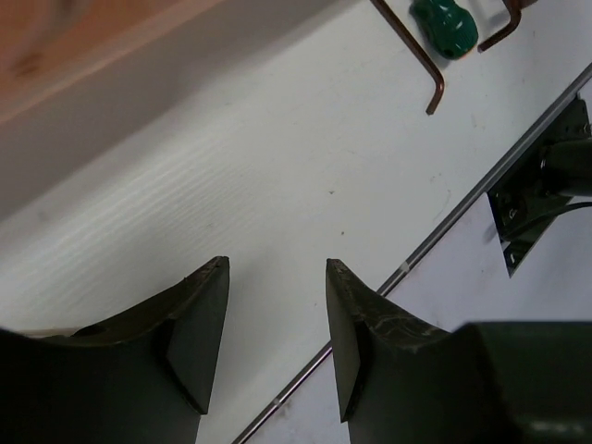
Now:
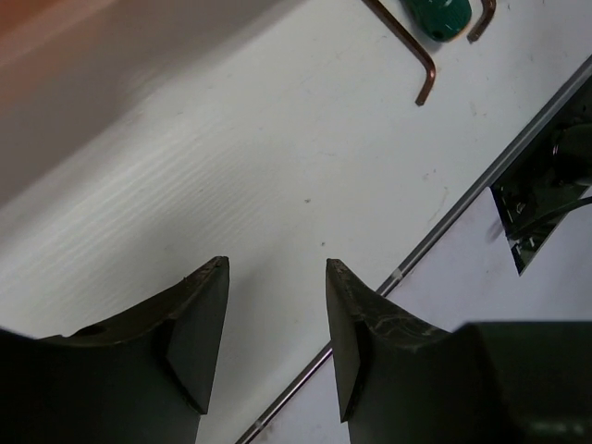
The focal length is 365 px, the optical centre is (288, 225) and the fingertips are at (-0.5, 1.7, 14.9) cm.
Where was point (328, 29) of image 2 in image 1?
[356, 41]
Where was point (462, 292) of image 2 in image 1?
[459, 290]
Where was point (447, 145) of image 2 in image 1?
[451, 152]
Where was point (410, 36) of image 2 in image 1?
[424, 53]
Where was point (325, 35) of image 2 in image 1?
[353, 46]
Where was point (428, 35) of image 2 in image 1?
[440, 53]
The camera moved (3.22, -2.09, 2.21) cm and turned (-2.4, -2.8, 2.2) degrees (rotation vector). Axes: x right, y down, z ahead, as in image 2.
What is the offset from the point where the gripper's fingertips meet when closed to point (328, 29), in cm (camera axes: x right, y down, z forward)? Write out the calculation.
Match in image 1: (356, 41)
Lens distortion: small
With the camera's turn undone = (356, 41) rotated by (2.4, 2.8, -2.2) degrees = (369, 16)
Disparity in x = 369 - 328 = 41 px
Pixels from centre = 369 - 288 = 81 px
Depth = (focal length * move right - pixels from centre * move ahead) / disparity = (365 * 3.22 - 81 * 2.21) / 41 = (1175.3 - 179.01) / 41 = 996.29 / 41 = 24.3 cm
Right of the camera: about 2.7 cm
Down from the camera: about -13.2 cm
From the fingertips = (right, down, depth) - fingertips = (2.7, -13.2, 24.3) - (-0.5, 1.7, 14.9) = (3.2, -14.9, 9.4) cm
Would the fingertips close on that exact spot? no
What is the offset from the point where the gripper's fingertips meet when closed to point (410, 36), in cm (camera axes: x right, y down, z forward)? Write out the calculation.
Match in image 1: (424, 53)
Lens distortion: small
With the camera's turn undone = (424, 53) rotated by (2.4, 2.8, -2.2) degrees = (441, 25)
Disparity in x = 441 - 410 = 31 px
Pixels from centre = 441 - 288 = 153 px
Depth = (focal length * move right - pixels from centre * move ahead) / disparity = (365 * 3.22 - 153 * 2.21) / 31 = (1175.3 - 338.13) / 31 = 837.17 / 31 = 27.0 cm
Right of the camera: about 9.1 cm
Down from the camera: about -14.2 cm
From the fingertips = (right, down, depth) - fingertips = (9.1, -14.2, 27.0) - (-0.5, 1.7, 14.9) = (9.6, -15.9, 12.1) cm
Would the fingertips close on that exact spot? no
